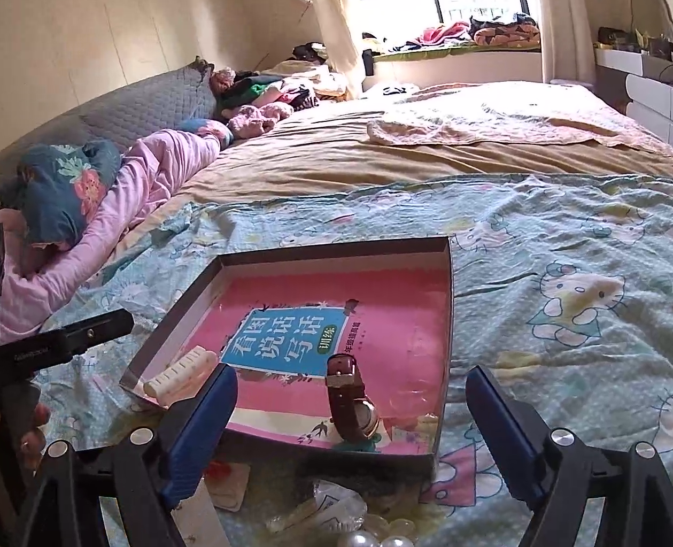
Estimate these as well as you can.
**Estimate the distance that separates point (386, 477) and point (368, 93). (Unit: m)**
2.614 m

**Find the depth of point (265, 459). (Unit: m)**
0.214 m

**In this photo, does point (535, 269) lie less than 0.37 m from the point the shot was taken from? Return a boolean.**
true

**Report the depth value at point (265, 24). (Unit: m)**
2.296 m

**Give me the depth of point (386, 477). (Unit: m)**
0.167 m

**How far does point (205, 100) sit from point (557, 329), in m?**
2.268 m

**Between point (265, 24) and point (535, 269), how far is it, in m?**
3.140 m

